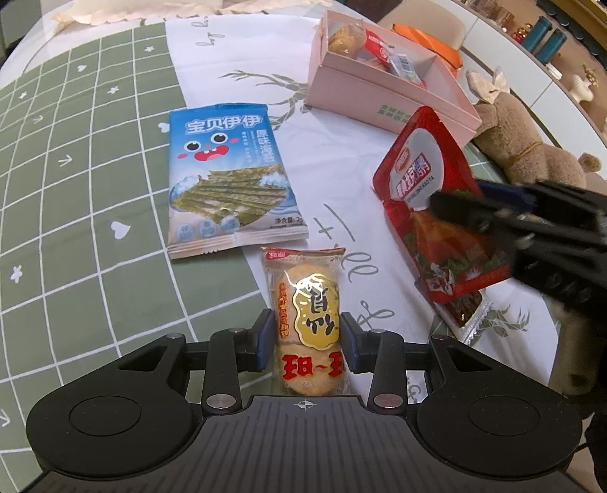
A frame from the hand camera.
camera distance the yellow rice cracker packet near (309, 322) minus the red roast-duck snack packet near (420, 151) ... -0.040 m
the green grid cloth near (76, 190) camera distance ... 0.168 m
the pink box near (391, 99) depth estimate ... 0.256 m
